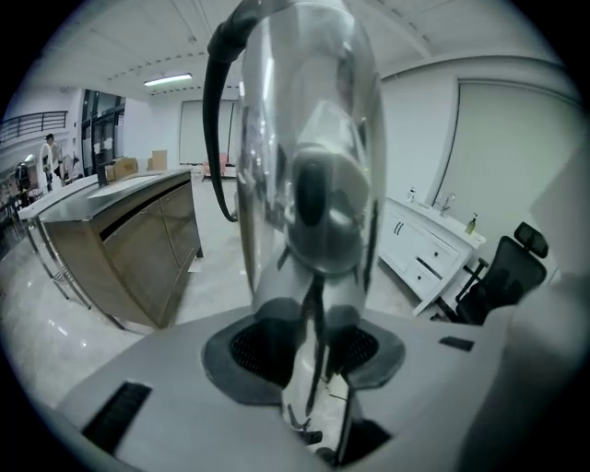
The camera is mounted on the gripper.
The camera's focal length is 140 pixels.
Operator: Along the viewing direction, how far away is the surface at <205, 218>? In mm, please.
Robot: Somewhere near 1731 mm.
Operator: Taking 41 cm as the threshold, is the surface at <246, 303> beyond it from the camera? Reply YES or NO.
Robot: YES
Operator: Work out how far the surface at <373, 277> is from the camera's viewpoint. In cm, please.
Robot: I'd say 129.1 cm.
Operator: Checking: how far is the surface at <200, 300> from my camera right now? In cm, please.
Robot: About 75.2 cm from the camera.
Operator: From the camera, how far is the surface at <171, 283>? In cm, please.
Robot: It's about 56.3 cm away.
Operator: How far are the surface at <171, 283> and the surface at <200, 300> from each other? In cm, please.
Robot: 25.9 cm
